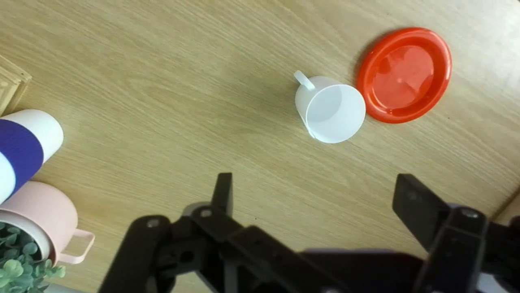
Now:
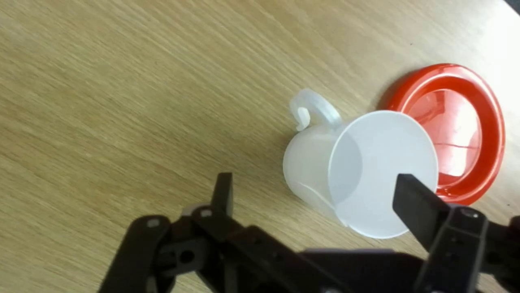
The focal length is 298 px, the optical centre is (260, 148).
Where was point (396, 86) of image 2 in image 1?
[372, 45]
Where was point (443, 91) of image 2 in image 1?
[407, 47]
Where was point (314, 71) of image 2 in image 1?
[316, 41]
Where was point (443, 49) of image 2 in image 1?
[413, 15]
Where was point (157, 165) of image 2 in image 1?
[227, 102]
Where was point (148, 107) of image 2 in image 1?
[221, 72]
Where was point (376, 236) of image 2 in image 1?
[328, 142]
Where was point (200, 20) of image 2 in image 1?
[245, 19]
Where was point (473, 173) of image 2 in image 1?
[421, 99]
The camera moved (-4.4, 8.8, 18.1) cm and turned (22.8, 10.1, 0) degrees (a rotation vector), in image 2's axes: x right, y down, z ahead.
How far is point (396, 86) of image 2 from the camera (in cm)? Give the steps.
Same point in image 1: (372, 45)
Lens distortion: small
Without the rotation = (372, 45) rotated by (-22.8, -10.1, 0) degrees = (311, 170)
Disparity in x = 311 − 396 = -85 px
Pixels from centre = 311 − 260 = 51 px
Depth = (focal length × move right − pixels from centre × move ahead) / disparity = (298 × (-4.4) − 51 × 18.1) / (-85) = (-1311.2 − 923.1) / (-85) = -2234.3 / (-85) = 26.3 cm
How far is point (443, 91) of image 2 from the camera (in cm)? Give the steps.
Same point in image 1: (407, 47)
Lens distortion: small
Without the rotation = (407, 47) rotated by (-22.8, -10.1, 0) degrees = (341, 172)
Disparity in x = 341 − 443 = -102 px
Pixels from centre = 341 − 260 = 81 px
Depth = (focal length × move right − pixels from centre × move ahead) / disparity = (298 × (-4.4) − 81 × 18.1) / (-102) = (-1311.2 − 1466.1) / (-102) = -2777.3 / (-102) = 27.2 cm
